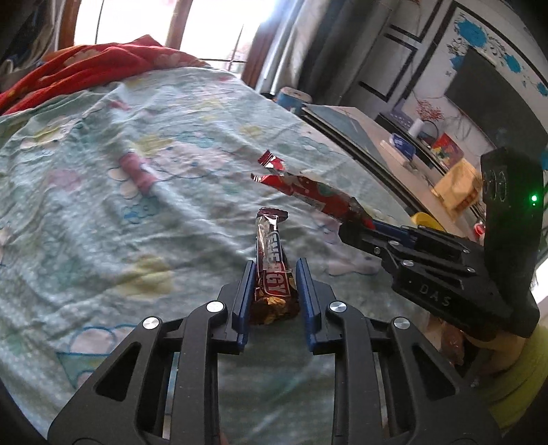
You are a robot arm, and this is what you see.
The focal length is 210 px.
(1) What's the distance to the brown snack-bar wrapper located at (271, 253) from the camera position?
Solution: 12.0cm from the camera.
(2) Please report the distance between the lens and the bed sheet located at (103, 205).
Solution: Approximately 11.4cm.
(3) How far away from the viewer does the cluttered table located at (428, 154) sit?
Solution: Maybe 149.4cm.
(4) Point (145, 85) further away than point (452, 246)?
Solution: Yes
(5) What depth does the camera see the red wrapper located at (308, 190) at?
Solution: Depth: 15.2cm.
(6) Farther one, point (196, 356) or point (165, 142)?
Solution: Point (165, 142) is more distant.
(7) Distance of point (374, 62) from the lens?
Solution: Approximately 169.5cm.
